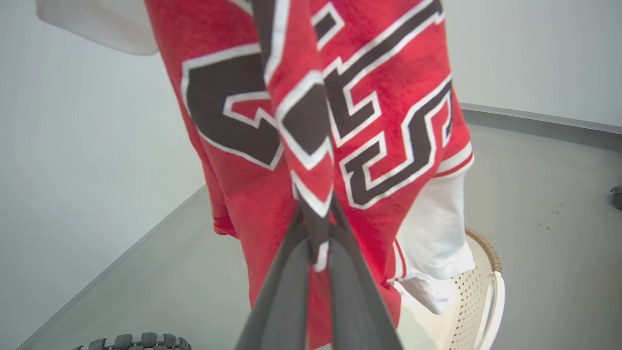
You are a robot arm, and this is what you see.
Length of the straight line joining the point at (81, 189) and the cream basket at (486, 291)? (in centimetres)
78.7 cm
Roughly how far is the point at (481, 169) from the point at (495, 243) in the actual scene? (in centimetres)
21.2 cm
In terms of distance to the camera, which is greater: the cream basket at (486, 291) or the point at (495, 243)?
The point at (495, 243)
